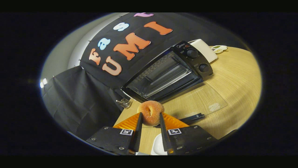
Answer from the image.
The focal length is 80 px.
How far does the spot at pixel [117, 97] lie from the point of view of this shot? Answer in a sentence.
From the viewpoint of this photo, the spot at pixel [117, 97] is 130 cm away.
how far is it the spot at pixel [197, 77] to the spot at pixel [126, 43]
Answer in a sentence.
distance from the spot at pixel [197, 77] to the spot at pixel [126, 43] is roughly 92 cm
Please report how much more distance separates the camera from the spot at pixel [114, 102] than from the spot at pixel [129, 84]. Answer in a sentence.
Behind the spot at pixel [129, 84], at a greater camera distance, sits the spot at pixel [114, 102], by 90 cm.
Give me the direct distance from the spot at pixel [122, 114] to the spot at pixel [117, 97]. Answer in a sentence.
From the spot at pixel [122, 114] to the spot at pixel [117, 97] it is 68 cm.
